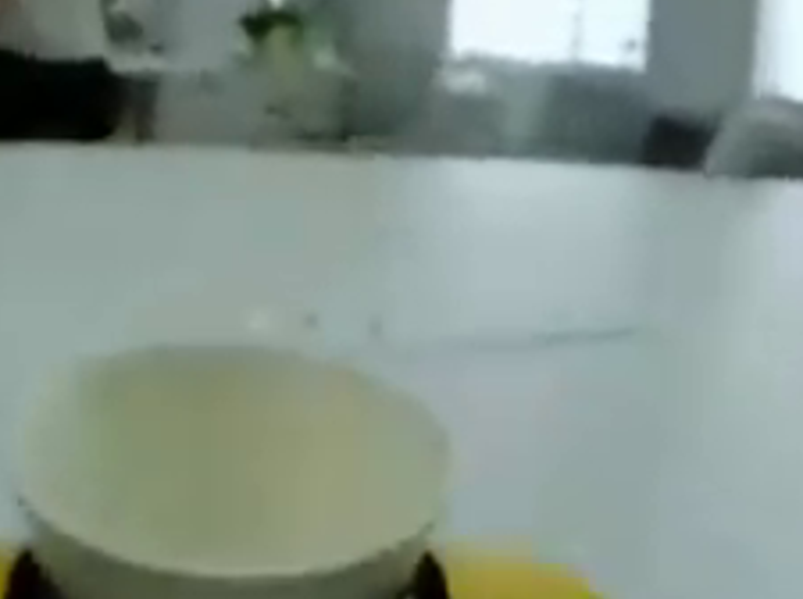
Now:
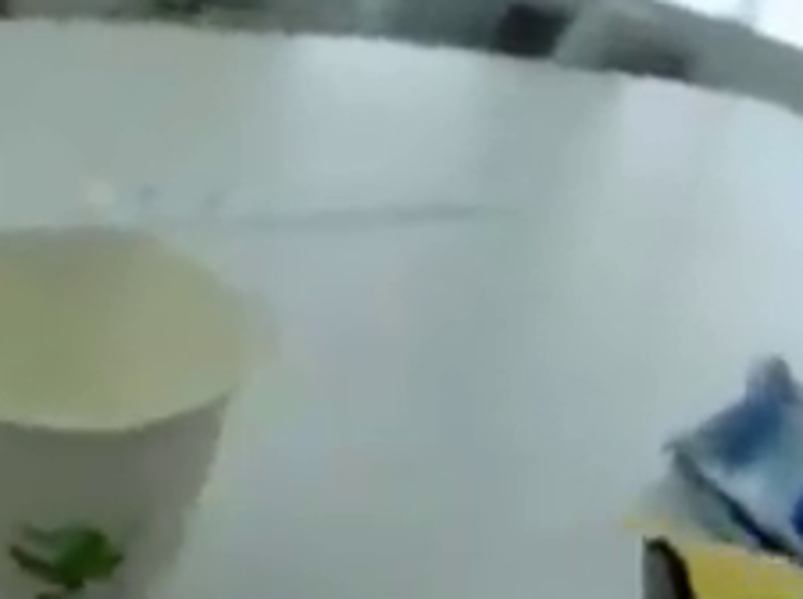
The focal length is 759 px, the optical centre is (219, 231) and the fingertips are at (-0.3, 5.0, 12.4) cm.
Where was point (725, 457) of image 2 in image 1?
out of view
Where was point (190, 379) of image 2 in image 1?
[376, 513]
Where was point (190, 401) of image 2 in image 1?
[381, 539]
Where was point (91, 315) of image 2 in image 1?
[251, 438]
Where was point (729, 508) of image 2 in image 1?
out of view
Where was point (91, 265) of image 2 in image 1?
[248, 379]
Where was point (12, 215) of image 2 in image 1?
[159, 334]
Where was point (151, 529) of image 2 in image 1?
out of view
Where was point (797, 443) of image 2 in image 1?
out of view
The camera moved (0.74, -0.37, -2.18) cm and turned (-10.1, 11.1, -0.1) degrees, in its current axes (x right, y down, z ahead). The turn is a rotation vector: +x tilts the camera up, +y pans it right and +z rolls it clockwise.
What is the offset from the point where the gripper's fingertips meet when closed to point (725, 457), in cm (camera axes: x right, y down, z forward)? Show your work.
In image 1: out of view, so can't triangulate
Depth ≈ 21.8 cm
Right of the camera ≈ 18.1 cm
Down from the camera ≈ 8.1 cm
Offset = (right, down, depth) − fingertips = (18.1, 8.1, 21.8) − (-0.3, 5.0, 12.4) = (18.4, 3.1, 9.4) cm
Would closing now pinch that exact spot? no
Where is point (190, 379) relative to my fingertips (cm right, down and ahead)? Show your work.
In image 1: (376, 513)
Lens distortion: too large to triangulate
Depth ≈ 13.5 cm
Right of the camera = (x − centre x) × depth ÷ focal length = (190 − 219) × 13.5 ÷ 759 = -0.5 cm
Down from the camera = (y − centre y) × depth ÷ focal length = (379 − 231) × 13.5 ÷ 759 = 2.6 cm
Offset = (right, down, depth) − fingertips = (-0.5, 2.6, 13.5) − (-0.3, 5.0, 12.4) = (-0.2, -2.4, 1.1) cm
Would closing now pinch that exact spot? no
